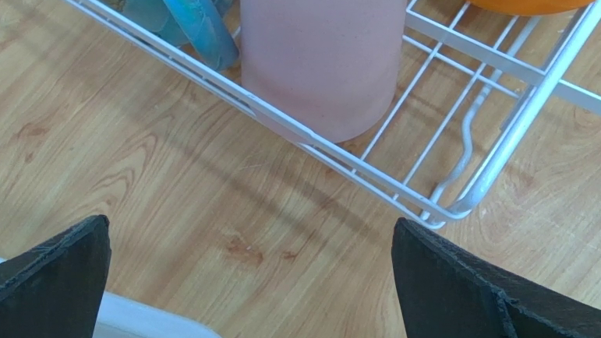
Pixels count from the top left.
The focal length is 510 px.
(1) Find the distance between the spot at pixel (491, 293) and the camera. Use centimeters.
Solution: 9.5
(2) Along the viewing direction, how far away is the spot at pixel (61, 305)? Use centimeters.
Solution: 10.7
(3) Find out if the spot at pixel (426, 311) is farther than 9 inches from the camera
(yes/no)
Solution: no
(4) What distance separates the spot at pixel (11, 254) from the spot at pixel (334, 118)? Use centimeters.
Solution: 25.2
